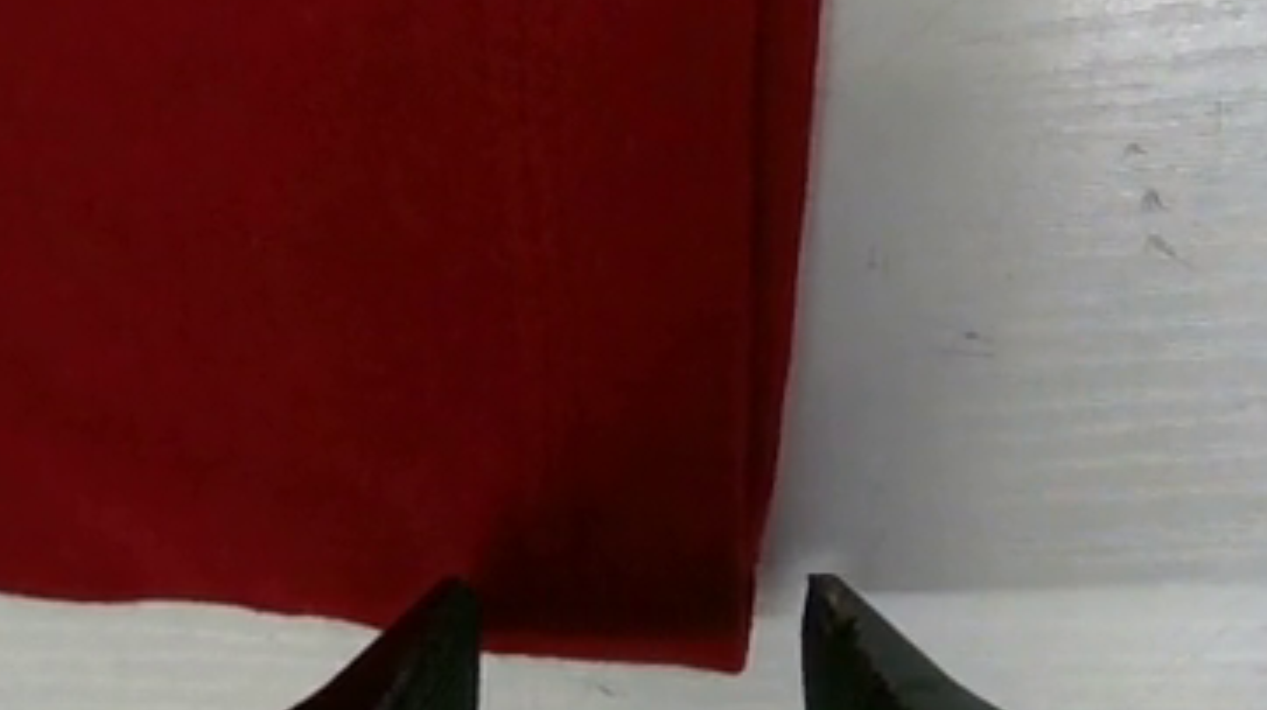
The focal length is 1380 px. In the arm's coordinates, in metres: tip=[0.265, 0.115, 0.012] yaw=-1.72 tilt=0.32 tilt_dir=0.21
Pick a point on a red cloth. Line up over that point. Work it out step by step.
Red cloth: at (166, 43)
Spot straight below the gripper: (649, 556)
Error right in the picture ≈ -0.044 m
Error up in the picture ≈ 0.057 m
Picture right, in the arm's axes = (cos(yaw), sin(yaw)) = (cos(-1.72), sin(-1.72)) = (-0.149, -0.989)
Picture up, in the arm's axes = (-sin(yaw), cos(yaw)) = (0.989, -0.149)
Move = error right · picture right + error up · picture up = -0.044 · (-0.149, -0.989) + 0.057 · (0.989, -0.149) = (0.063, 0.035) m
Target = tip + move = (0.265, 0.115) + (0.063, 0.035) = (0.328, 0.150) m
Distance to move = √(0.063² + 0.035²) = 0.072 m
Lined up already (within 0.02 m)? 0.072 ≥ 0.02, so no
